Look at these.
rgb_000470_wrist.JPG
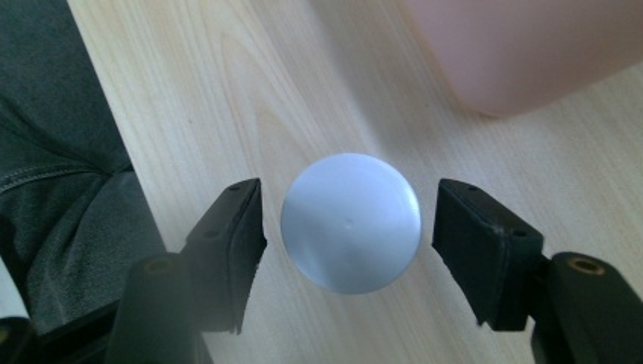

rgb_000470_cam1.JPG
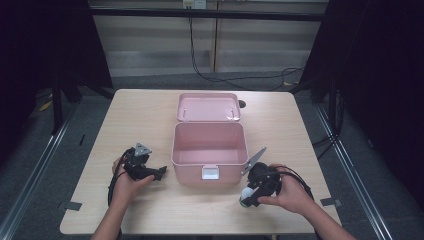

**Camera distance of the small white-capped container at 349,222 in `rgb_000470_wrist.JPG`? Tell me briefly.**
Approximately 9.5 centimetres.

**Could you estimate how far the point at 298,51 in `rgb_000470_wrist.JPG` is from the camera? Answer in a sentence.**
The point at 298,51 in `rgb_000470_wrist.JPG` sits about 15.4 centimetres away.

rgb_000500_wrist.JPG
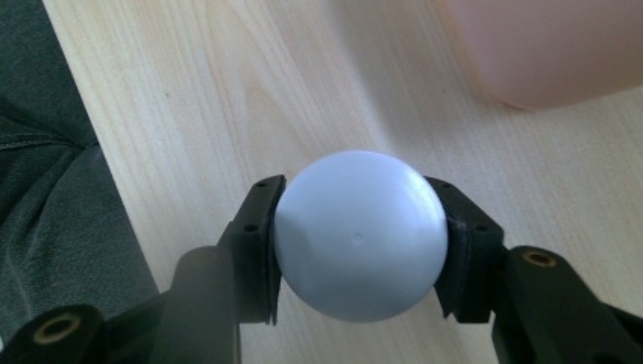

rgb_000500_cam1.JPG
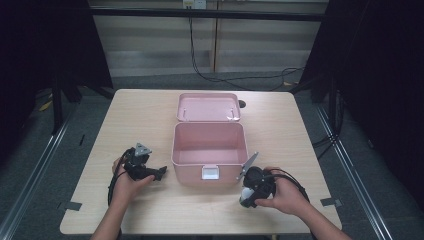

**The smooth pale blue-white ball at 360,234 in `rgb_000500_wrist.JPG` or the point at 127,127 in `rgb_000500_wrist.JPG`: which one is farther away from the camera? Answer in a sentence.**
The point at 127,127 in `rgb_000500_wrist.JPG` is further away.

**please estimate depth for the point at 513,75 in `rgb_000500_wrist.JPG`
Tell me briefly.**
10.7 centimetres from the camera.

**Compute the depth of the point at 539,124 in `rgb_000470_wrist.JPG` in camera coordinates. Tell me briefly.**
About 13.8 centimetres.

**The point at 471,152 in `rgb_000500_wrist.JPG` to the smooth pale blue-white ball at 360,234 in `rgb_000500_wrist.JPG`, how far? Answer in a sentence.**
I get 7.2 centimetres.

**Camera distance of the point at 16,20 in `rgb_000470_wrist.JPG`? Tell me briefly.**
25.8 centimetres from the camera.

